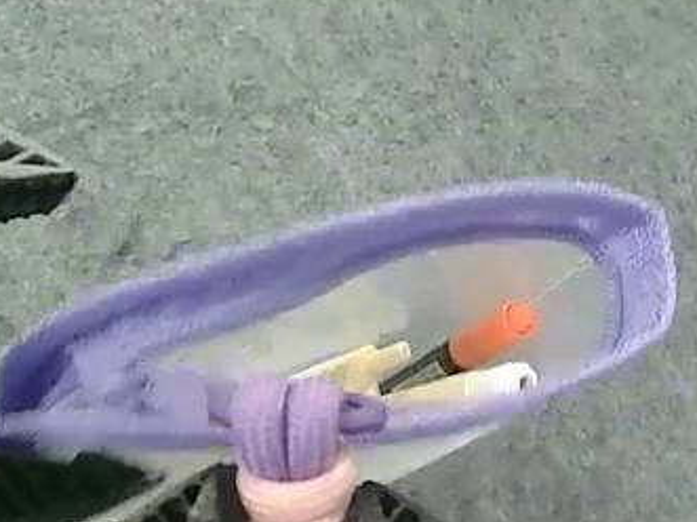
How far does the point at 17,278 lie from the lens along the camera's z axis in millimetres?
356

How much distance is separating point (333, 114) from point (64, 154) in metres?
0.12

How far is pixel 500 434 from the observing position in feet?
1.25

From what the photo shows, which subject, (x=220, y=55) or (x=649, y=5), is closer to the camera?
(x=220, y=55)

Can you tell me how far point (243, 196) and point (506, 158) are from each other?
124 millimetres

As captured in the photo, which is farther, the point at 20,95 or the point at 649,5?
the point at 649,5

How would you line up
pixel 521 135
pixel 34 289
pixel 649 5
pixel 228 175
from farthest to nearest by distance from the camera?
pixel 649 5 → pixel 521 135 → pixel 228 175 → pixel 34 289

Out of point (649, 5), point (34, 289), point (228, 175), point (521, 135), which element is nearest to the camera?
point (34, 289)

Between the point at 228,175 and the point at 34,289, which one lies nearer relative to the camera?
the point at 34,289

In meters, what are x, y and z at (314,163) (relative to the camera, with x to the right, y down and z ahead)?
(-0.014, -0.041, 0.408)

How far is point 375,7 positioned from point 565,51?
0.314ft

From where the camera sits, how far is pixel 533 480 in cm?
37.7

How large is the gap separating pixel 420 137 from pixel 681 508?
0.20 metres

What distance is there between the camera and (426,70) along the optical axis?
44.3 cm

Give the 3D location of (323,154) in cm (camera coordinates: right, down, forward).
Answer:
(-1.1, -4.5, 41.1)

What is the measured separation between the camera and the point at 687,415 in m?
0.41

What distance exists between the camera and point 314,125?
0.42 meters

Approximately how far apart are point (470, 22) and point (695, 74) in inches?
4.76

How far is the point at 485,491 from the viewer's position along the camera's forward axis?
0.37 meters

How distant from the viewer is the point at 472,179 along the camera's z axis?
16.80 inches

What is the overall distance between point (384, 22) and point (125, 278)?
0.570 ft

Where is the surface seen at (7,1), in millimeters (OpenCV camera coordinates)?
(-138, -105, 400)

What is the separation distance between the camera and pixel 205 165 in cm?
39.4
